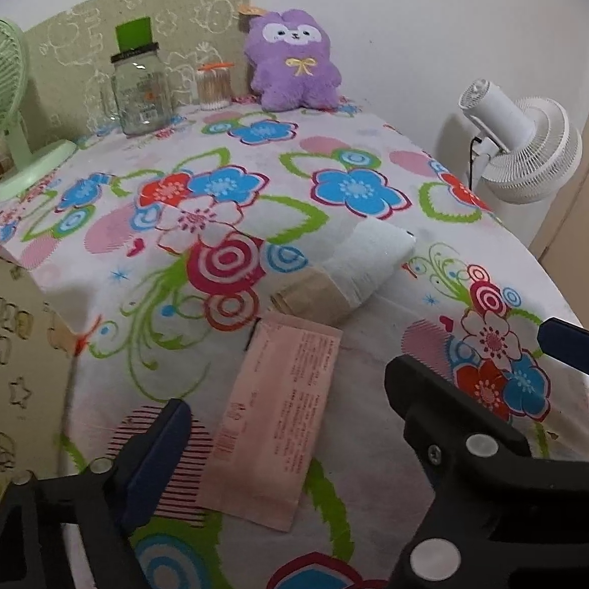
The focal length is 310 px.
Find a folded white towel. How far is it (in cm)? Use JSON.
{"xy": [371, 263], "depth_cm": 16.3}
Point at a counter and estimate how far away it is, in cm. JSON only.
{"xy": [397, 460], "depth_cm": 11.7}
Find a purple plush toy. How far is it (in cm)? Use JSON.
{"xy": [291, 59], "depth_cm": 33.3}
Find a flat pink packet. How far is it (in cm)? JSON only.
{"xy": [281, 420], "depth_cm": 11.9}
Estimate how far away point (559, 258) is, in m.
0.85
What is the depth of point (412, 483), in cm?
11.0
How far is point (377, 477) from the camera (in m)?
0.11
